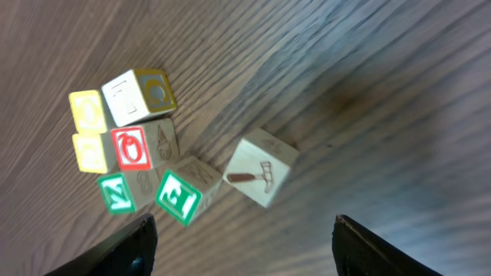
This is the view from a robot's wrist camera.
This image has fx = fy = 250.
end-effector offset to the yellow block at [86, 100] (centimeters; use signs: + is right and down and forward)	-10.9, -2.3, 9.2
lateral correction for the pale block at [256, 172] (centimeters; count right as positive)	0.7
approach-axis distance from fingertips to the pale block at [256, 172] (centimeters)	4.2
